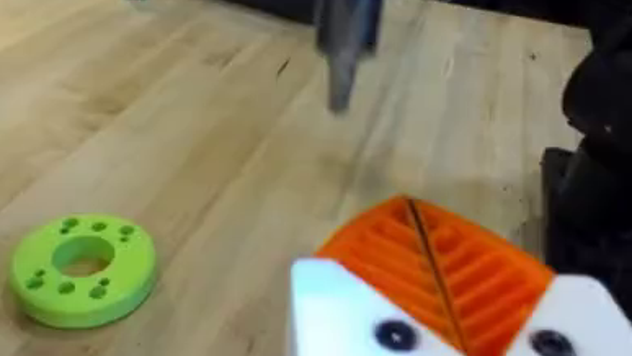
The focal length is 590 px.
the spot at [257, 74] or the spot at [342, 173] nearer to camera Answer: the spot at [342, 173]
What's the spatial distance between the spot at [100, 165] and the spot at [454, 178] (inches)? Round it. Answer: about 12 inches
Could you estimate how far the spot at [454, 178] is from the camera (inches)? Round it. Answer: about 21 inches
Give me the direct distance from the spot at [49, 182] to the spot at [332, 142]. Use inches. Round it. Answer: about 10 inches
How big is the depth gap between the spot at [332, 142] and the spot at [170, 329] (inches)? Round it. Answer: about 8 inches
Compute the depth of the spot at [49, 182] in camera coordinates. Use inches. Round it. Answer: about 18 inches
